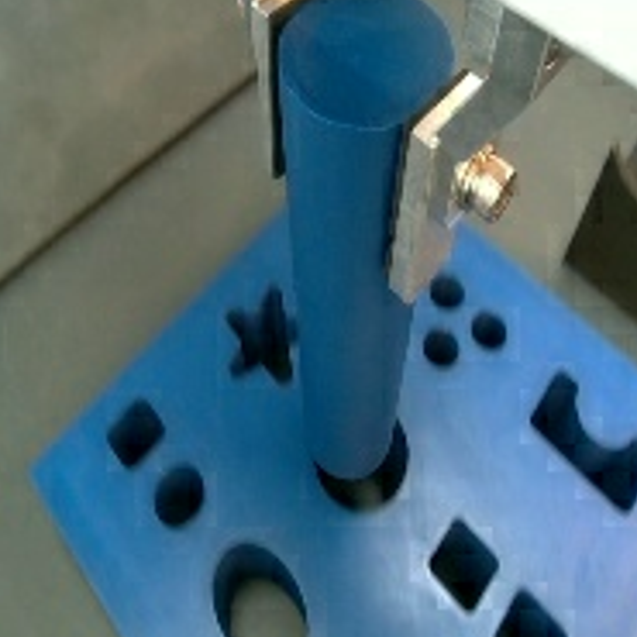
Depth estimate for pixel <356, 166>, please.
12.1cm
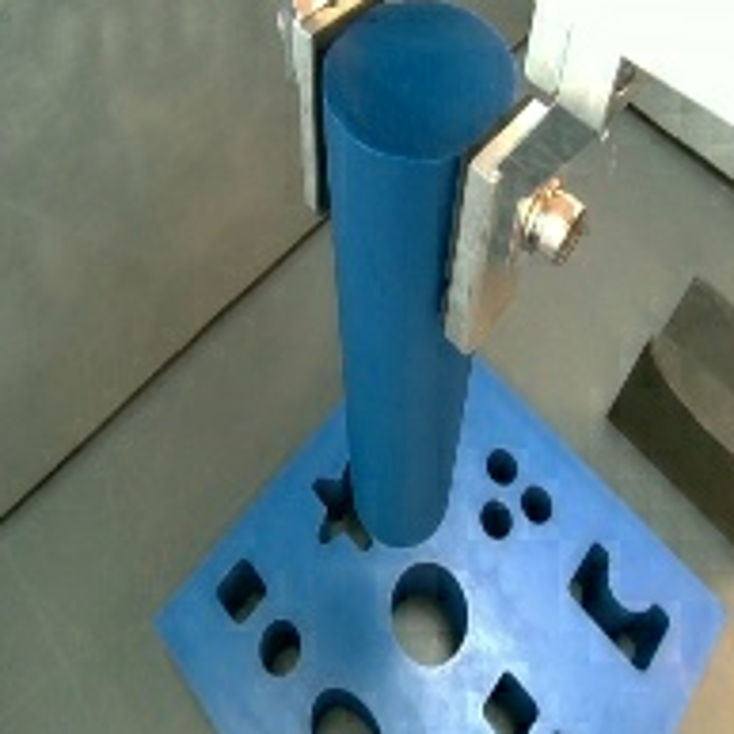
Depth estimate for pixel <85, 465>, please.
41.8cm
